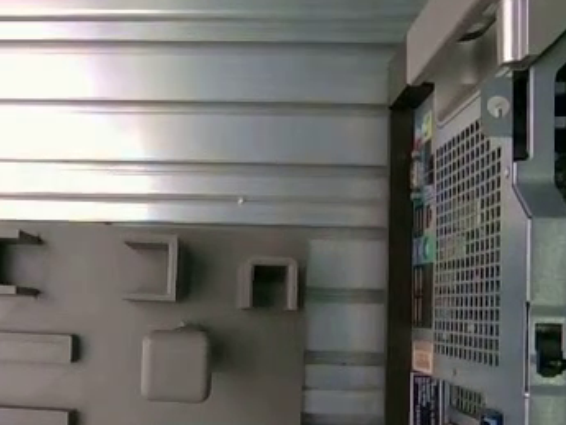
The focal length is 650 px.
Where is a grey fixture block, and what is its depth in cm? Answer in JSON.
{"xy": [176, 355], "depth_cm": 27.2}
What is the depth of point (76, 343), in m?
0.41
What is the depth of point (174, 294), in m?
0.37
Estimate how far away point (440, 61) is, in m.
0.32
